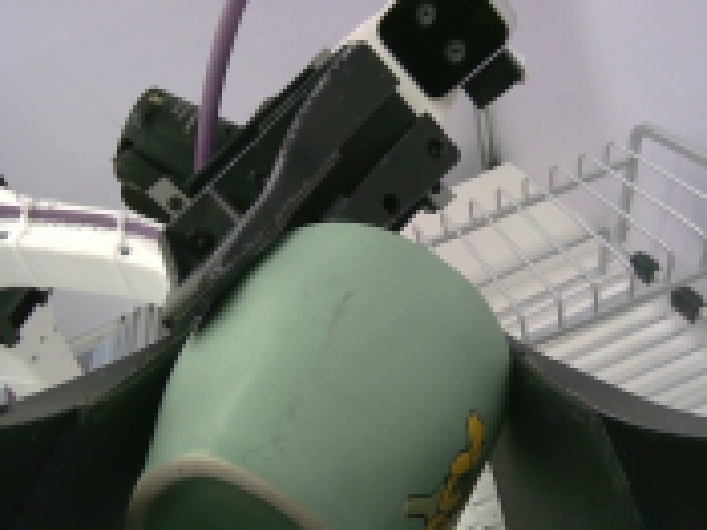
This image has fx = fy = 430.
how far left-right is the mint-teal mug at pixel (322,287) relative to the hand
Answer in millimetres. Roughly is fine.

3 millimetres left

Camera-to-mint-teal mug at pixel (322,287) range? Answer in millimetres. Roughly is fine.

Approx. 93 millimetres

